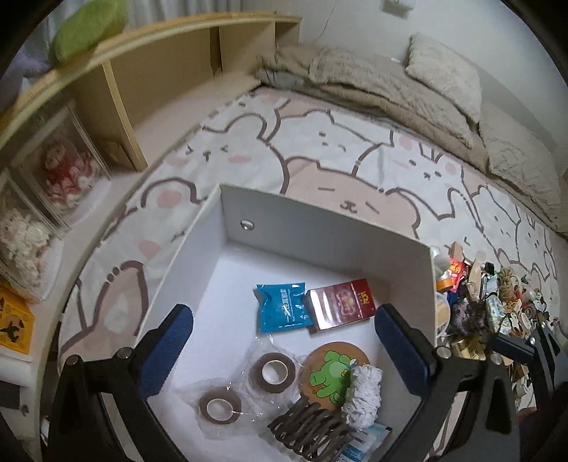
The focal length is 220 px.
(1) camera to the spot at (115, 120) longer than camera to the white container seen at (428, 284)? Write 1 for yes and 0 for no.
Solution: 1
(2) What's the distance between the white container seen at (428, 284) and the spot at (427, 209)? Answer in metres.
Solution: 0.304m
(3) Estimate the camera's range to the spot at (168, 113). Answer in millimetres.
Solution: 497mm
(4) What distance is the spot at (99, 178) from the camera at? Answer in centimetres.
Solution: 32.4cm
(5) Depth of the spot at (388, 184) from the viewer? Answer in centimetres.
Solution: 44.8cm
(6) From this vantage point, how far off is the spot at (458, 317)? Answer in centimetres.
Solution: 26.3cm
